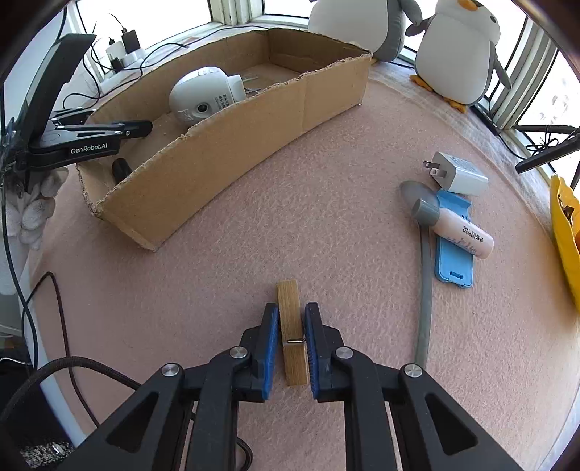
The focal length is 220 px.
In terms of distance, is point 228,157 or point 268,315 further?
point 228,157

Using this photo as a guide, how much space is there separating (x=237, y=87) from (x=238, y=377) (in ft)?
0.67

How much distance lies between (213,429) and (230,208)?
0.443ft

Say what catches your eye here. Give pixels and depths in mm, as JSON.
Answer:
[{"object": "blue flat case", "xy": [451, 254], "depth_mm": 134}, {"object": "wooden clothespin", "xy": [290, 326], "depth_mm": 118}, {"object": "white charger plug", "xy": [459, 174], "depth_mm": 130}, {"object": "grey spoon", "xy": [424, 290], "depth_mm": 129}]

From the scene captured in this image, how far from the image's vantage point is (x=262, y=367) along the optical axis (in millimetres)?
72

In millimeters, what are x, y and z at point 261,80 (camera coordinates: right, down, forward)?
(-34, -201, 205)

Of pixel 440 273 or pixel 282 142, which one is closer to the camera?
pixel 440 273

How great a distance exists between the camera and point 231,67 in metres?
0.21

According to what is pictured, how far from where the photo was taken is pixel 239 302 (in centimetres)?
13.0

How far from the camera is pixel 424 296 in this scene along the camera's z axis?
0.416 ft

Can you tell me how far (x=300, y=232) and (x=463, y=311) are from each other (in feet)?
0.44

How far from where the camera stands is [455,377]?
108 millimetres

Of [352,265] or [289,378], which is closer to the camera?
[289,378]

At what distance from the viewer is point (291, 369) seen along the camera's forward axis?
11.1cm

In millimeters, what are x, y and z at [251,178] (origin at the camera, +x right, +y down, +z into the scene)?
(-30, -55, 160)

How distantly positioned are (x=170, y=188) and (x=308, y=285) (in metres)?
0.10

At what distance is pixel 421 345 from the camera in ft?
0.38

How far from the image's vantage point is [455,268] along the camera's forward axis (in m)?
0.13
